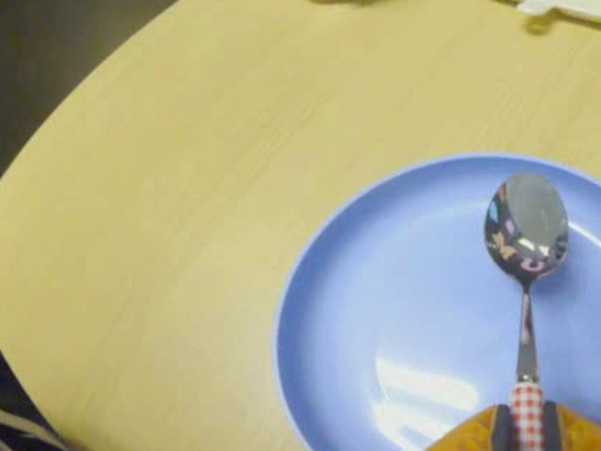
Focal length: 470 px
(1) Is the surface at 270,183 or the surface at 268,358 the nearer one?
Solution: The surface at 268,358.
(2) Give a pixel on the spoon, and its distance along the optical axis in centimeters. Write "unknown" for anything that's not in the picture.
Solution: 525,244, 17.5 cm
